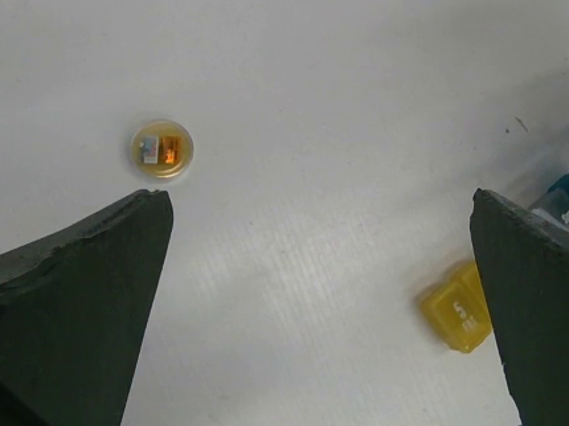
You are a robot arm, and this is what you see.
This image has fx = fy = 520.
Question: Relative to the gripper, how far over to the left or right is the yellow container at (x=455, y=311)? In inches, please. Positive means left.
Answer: -3.5

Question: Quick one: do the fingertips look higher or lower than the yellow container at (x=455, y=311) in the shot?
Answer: higher

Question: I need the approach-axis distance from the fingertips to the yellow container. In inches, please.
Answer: 1.9

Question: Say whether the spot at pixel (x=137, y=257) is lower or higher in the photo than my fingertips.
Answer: lower

